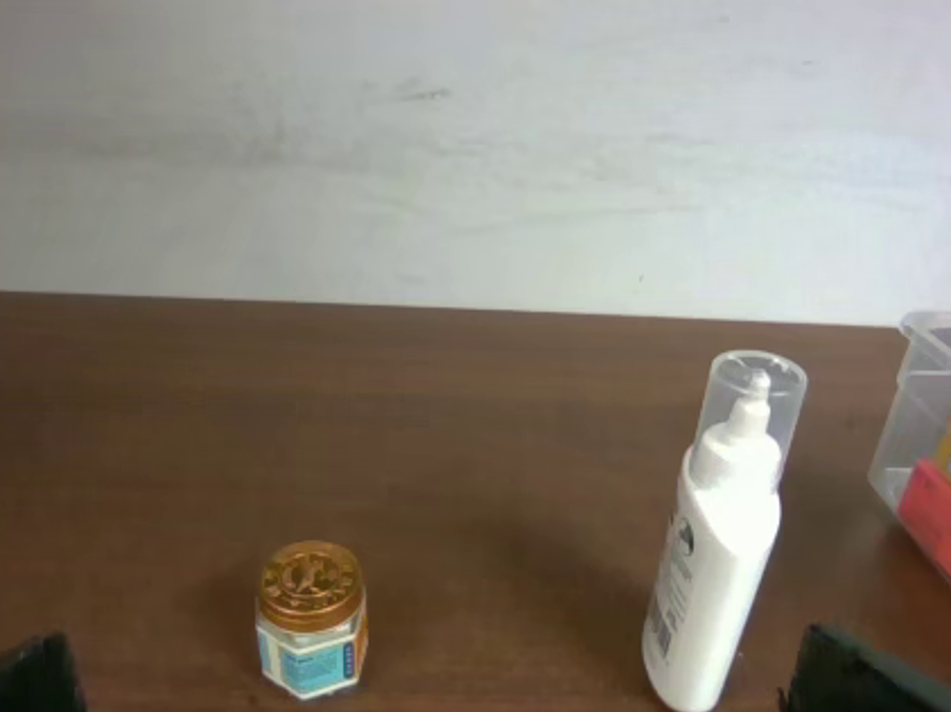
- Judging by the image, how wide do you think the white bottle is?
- 0.033 m
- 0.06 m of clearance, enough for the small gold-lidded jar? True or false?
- true
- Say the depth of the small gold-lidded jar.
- 0.266 m
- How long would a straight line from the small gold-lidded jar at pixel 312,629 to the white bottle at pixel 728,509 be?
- 0.151 m
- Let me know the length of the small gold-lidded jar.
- 0.059 m
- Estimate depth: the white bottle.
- 0.239 m
